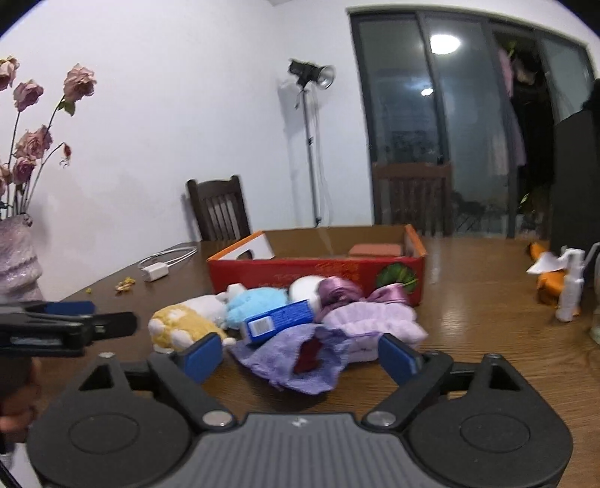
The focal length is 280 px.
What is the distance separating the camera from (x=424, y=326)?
1.023ft

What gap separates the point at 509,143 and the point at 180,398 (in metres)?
2.364

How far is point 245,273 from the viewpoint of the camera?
0.415 meters

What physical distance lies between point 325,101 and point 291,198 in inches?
31.36

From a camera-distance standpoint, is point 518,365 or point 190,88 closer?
point 518,365

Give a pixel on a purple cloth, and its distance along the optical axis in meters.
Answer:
[300, 357], 0.239 meters

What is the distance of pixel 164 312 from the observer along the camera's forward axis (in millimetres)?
292

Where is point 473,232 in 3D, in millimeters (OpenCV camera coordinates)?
(1389, -311, 1932)

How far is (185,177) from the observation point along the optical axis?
3.301 feet

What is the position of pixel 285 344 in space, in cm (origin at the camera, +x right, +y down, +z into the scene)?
(-1.3, 6.0, 22.7)

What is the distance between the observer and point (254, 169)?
5.064ft

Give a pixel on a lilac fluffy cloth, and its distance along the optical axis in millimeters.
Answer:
(368, 319), 272 millimeters

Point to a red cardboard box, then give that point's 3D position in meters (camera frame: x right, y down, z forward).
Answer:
(319, 270), at (0.024, -0.001, 0.378)

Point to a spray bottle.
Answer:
(570, 289)

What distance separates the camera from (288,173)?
6.688ft

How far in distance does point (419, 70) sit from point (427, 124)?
18.01 inches

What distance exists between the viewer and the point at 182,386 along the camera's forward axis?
0.068 metres

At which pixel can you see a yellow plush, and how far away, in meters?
(180, 323), 0.278 meters

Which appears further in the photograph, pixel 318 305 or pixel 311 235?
pixel 311 235

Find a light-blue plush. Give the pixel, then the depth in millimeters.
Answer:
(259, 302), 350 millimeters

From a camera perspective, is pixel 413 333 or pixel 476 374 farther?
pixel 413 333

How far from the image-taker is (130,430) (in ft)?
0.146

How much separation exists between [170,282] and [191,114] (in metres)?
0.829
